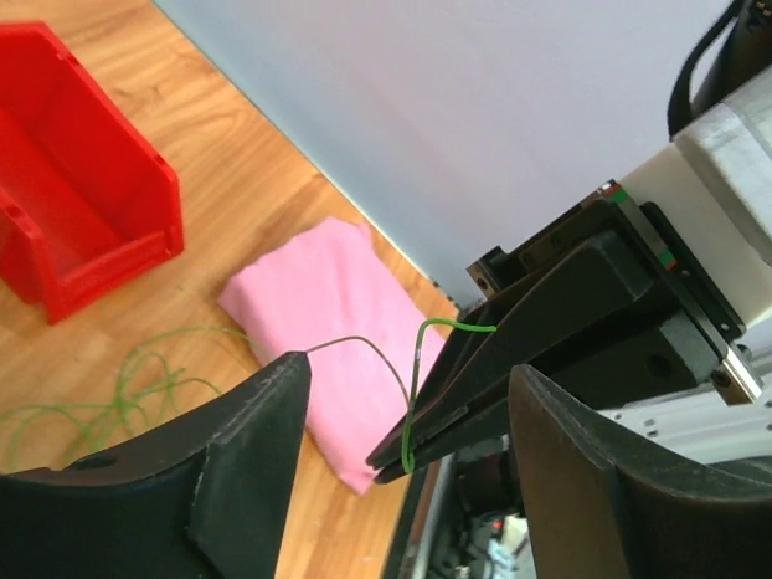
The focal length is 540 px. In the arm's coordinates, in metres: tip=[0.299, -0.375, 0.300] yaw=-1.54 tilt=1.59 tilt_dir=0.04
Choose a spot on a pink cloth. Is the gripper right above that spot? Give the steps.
Pink cloth: pixel (318, 292)
Going straight down, the gripper lands at: (85, 570)
Offset right in the picture ≈ 0.100 m
Offset up in the picture ≈ 0.259 m
Picture right, in the arm's axes = (cos(yaw), sin(yaw)) = (cos(-1.54), sin(-1.54)) = (0.031, -1.000)
Picture up, in the arm's axes = (-sin(yaw), cos(yaw)) = (1.000, 0.031)
Move = offset right · picture right + offset up · picture up = 0.100 · (0.031, -1.000) + 0.259 · (1.000, 0.031) = (0.262, -0.092) m
New position = tip + move = (0.299, -0.375) + (0.262, -0.092) = (0.561, -0.467) m
Length of the move = √(0.262² + (-0.092)²) = 0.278 m
Lined up (within 0.02 m)? 0.278 ≥ 0.02, so no
